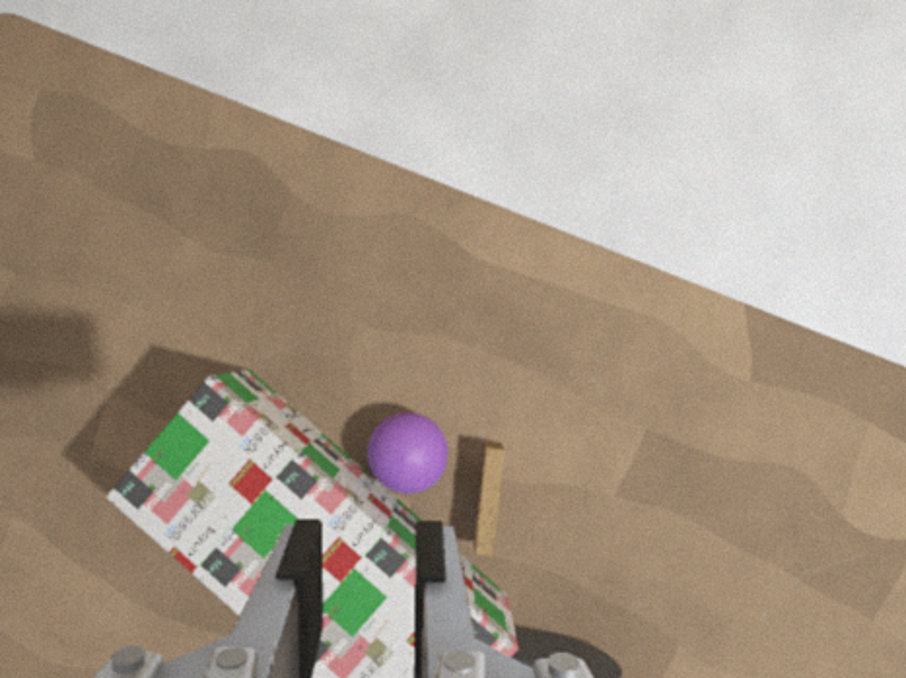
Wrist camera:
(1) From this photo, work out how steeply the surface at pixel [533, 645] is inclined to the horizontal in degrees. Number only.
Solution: 90
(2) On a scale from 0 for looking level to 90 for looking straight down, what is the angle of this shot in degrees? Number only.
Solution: 89
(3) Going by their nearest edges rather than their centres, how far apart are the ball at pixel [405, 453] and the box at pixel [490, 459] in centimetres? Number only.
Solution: 1.8
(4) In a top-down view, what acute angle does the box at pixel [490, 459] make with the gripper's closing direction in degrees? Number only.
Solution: 85
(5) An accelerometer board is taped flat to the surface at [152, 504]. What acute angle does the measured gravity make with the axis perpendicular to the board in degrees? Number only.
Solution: 0
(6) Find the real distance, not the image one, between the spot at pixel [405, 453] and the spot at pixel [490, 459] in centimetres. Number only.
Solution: 4.4
